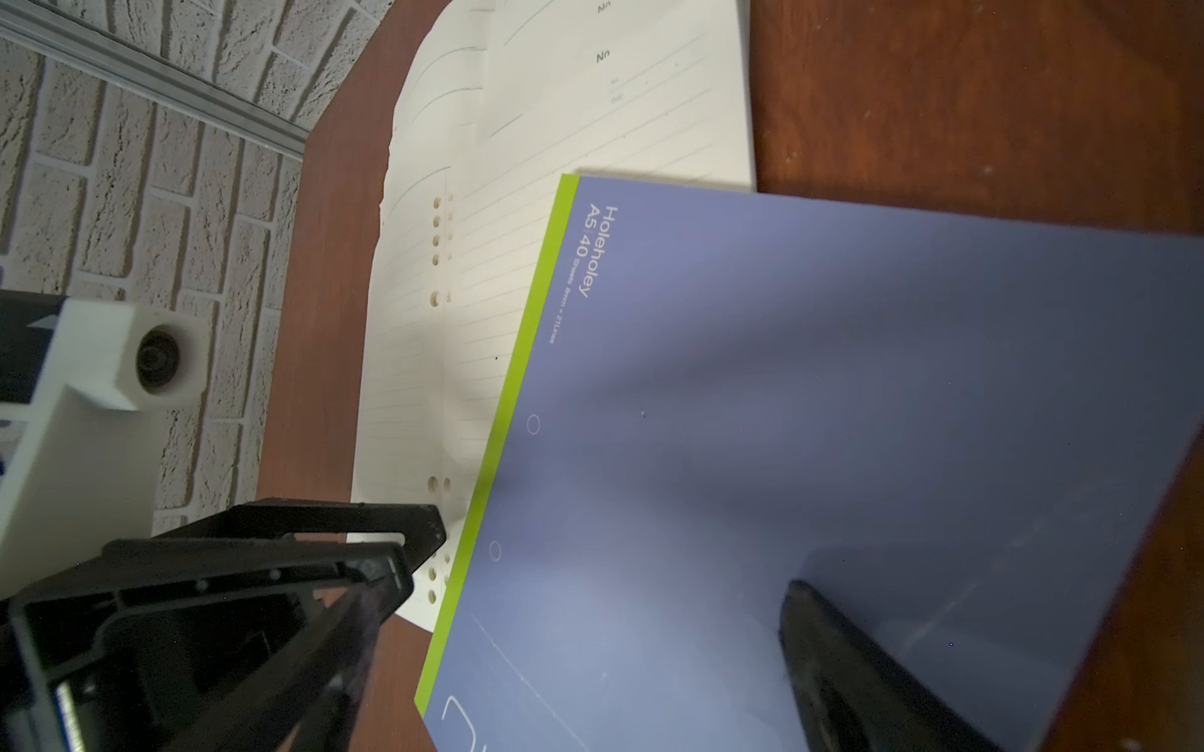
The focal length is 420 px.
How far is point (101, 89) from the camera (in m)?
0.507
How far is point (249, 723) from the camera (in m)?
0.061
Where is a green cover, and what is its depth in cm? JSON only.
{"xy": [566, 192], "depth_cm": 16.3}
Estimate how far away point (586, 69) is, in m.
0.161
